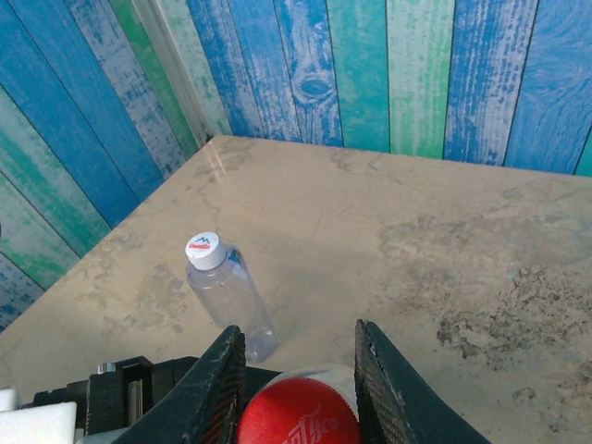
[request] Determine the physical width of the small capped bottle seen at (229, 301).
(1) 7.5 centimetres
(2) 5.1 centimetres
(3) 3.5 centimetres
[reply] 2
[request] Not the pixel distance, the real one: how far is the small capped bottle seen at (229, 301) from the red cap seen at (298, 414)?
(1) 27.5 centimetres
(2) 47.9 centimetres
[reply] 1
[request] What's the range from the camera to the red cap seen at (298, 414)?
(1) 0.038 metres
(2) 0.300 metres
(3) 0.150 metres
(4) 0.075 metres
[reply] 4
